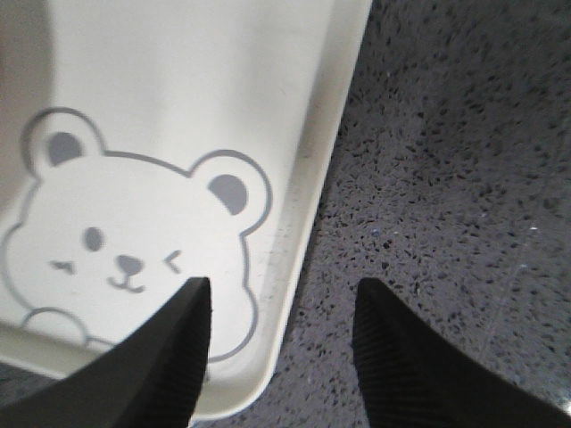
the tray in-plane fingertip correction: Left: 4.6 centimetres, up: 3.3 centimetres.
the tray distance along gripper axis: 7.9 centimetres.
